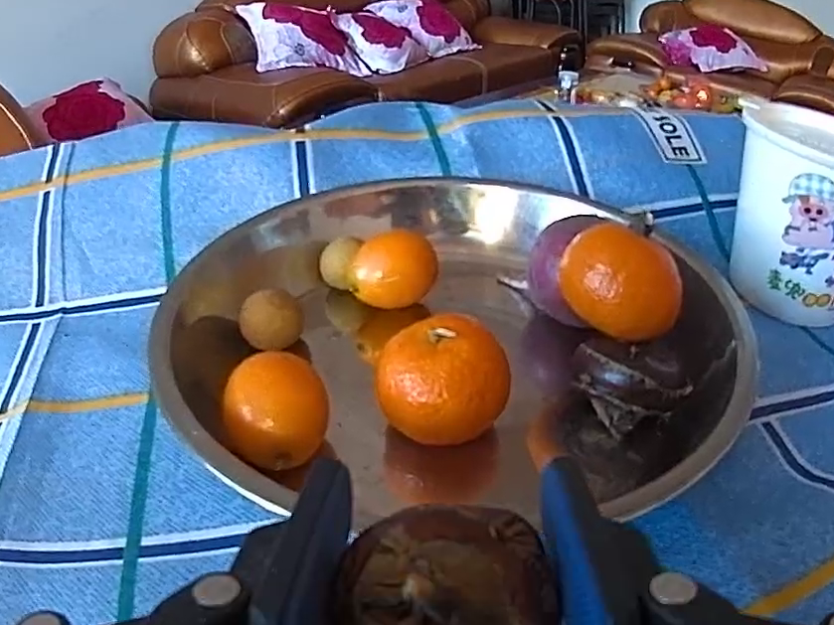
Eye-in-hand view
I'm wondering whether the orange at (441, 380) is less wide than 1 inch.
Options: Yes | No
No

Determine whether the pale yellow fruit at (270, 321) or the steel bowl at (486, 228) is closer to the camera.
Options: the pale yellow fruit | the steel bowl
the pale yellow fruit

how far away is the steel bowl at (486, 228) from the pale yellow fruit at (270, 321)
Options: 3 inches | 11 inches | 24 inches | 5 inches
5 inches

